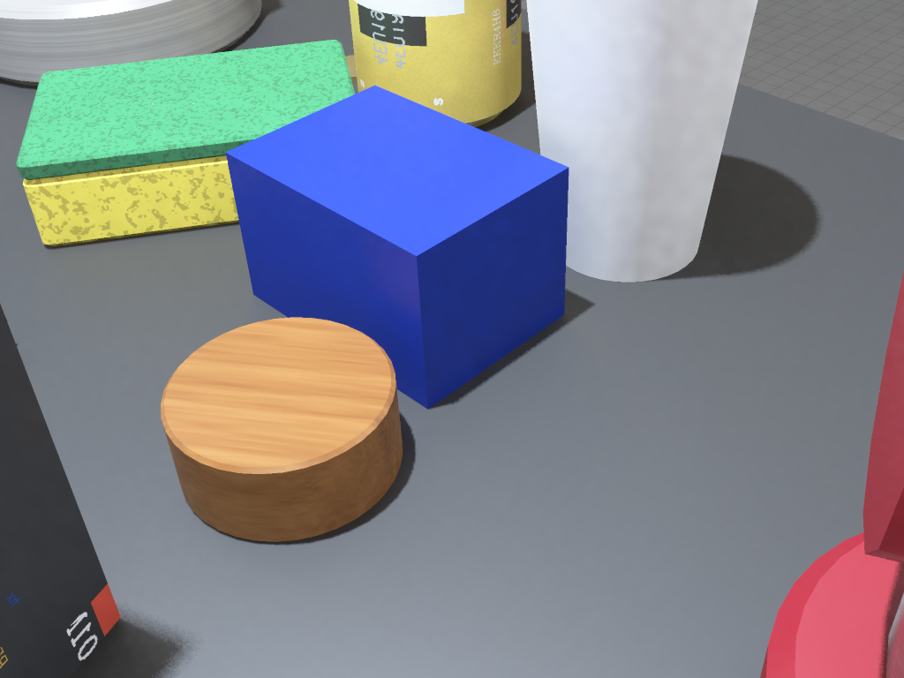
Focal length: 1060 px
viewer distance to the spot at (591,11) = 0.262 m
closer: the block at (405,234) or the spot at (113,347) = the block at (405,234)
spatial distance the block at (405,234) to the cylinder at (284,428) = 0.055 m
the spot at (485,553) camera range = 0.238 m
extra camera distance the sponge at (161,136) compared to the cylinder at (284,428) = 0.098 m
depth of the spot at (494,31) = 0.373 m
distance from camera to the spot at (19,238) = 0.350 m
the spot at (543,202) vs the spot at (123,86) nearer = the spot at (543,202)
